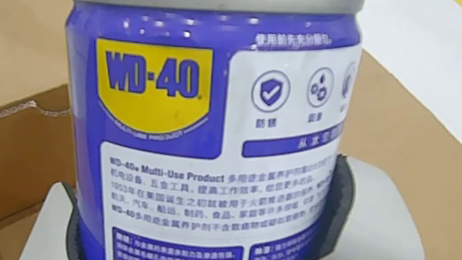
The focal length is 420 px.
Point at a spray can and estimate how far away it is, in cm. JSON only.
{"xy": [213, 36], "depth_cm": 6.7}
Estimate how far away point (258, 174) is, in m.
0.078
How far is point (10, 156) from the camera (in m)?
0.363
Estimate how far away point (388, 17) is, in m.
1.795
